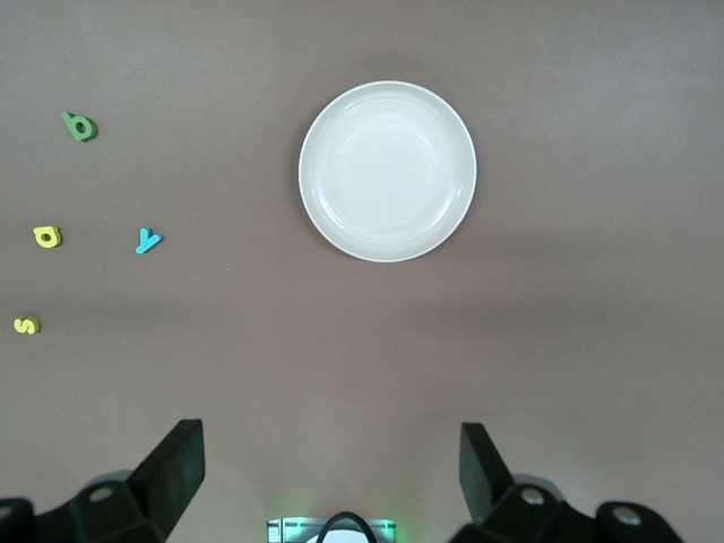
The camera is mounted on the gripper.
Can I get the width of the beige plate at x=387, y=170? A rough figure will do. 20 centimetres
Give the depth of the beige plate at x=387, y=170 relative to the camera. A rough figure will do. 50 centimetres
